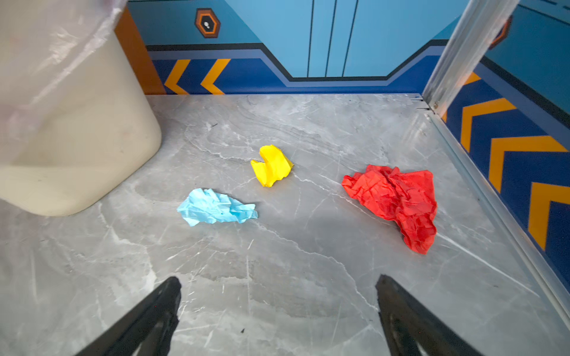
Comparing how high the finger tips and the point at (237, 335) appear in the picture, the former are higher.
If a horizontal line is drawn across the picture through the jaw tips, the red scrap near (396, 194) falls above it.
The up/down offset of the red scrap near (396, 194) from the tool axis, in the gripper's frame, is 3.9 cm down.
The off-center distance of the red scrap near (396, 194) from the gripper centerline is 14.0 cm right.
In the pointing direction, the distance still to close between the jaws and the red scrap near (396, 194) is 13.2 cm.
